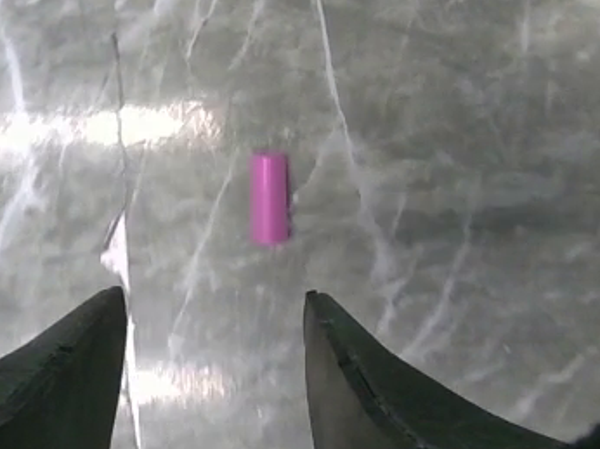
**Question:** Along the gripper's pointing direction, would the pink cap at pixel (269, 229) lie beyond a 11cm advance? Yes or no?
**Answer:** no

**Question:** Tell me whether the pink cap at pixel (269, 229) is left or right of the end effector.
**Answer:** The answer is right.

